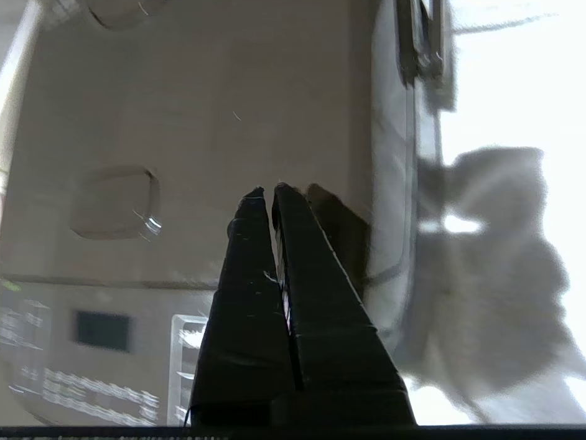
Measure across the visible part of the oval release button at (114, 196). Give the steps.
Real span ≈ 3.6 cm
Edges: (114, 167), (115, 239)
Apparent span = √((115 − 114)² + (239 − 167)²) = 72 px
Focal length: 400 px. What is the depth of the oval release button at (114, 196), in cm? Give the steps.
Distance = focal length × real span / apparent span = 400 × 3.6 / 72 = 20.0 cm
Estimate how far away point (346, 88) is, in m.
0.145
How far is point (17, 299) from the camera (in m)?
0.221
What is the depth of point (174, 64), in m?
0.192
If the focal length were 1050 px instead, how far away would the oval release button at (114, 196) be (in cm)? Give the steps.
Distance = focal length × real span / apparent span = 1050 × 3.6 / 72 = 52.5 cm
